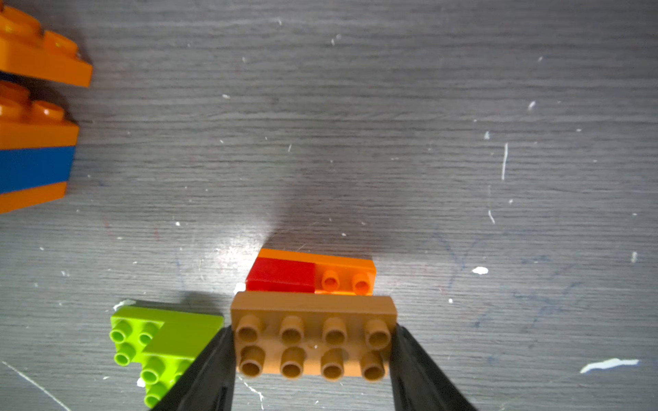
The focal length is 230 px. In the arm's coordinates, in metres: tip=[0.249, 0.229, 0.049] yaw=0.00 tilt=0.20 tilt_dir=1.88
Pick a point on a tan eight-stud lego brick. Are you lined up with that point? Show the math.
Tan eight-stud lego brick: pixel (313, 338)
Spot straight below the gripper: (321, 338)
Gap right in the picture ≈ -0.003 m
Gap up in the picture ≈ 0.006 m
Picture right, in the arm's axes = (cos(yaw), sin(yaw)) = (cos(0.00), sin(0.00)) = (1.000, 0.000)
Picture up, in the arm's axes = (-sin(yaw), cos(yaw)) = (0.000, 1.000)
Move = gap right · picture right + gap up · picture up = -0.003 · (1.000, 0.000) + 0.006 · (0.000, 1.000) = (-0.003, 0.006) m
Target = tip + move = (0.249, 0.229) + (-0.003, 0.006) = (0.246, 0.235) m
Distance to move = √((-0.003)² + 0.006²) = 0.007 m
Lined up (within 0.02 m)? 0.007 < 0.02, so yes
